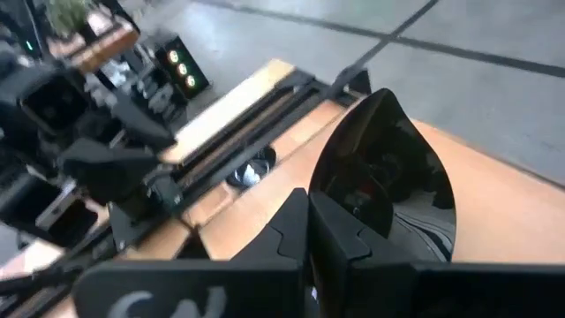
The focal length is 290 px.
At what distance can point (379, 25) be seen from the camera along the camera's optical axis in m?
2.128

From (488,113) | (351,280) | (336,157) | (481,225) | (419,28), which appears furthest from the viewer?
(419,28)

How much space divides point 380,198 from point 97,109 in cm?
27.3

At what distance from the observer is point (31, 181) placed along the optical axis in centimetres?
22.5

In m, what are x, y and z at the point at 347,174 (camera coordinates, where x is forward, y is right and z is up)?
(0.131, 0.030, -0.007)

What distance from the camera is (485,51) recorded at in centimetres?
160.5

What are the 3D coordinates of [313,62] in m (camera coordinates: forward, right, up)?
(2.108, 0.230, 0.706)

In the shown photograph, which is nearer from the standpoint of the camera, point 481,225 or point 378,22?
point 481,225

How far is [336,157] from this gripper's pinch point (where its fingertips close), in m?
0.031

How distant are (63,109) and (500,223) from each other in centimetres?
37.5

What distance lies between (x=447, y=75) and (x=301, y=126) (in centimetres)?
149.0

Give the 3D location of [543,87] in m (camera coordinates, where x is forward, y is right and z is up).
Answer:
(1.337, 1.226, 0.335)

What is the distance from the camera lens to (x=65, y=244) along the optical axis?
0.242m

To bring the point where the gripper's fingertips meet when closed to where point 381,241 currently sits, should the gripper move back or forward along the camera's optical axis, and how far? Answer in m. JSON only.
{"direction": "back", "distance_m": 0.042}

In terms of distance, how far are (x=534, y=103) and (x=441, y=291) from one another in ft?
5.629

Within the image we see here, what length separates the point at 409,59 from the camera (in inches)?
70.37

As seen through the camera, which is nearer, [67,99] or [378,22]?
[67,99]

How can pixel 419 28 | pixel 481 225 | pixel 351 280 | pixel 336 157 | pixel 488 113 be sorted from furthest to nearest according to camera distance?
pixel 419 28 → pixel 488 113 → pixel 481 225 → pixel 336 157 → pixel 351 280

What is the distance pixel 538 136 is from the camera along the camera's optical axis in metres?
1.201

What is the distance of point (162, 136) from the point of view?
24.3cm

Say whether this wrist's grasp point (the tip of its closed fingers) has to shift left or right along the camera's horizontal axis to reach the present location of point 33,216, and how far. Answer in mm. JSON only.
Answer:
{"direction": "left", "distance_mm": 206}

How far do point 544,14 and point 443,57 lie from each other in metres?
0.582

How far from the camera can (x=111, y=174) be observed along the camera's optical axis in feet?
0.807

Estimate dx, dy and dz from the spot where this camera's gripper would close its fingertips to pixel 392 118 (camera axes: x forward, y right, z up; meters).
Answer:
(0.030, 0.043, 0.038)

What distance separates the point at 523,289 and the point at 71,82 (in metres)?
0.326

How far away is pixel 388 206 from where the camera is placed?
0.136 m

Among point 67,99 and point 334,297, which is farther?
point 67,99
